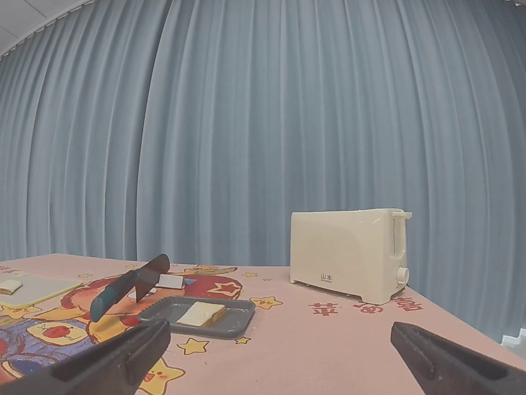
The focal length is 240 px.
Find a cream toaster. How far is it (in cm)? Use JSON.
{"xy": [353, 253], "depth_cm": 39.8}
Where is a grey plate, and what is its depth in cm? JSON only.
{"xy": [232, 323], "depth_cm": 30.0}
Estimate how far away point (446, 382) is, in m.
0.061
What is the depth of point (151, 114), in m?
1.220
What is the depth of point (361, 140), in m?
1.183
